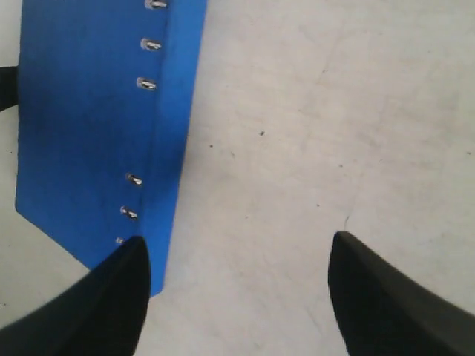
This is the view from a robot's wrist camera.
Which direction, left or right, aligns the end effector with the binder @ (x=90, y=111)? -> left
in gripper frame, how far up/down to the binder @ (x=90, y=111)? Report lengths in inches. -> up: 1.1 in
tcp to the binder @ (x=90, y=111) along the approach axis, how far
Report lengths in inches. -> about 4.4 in
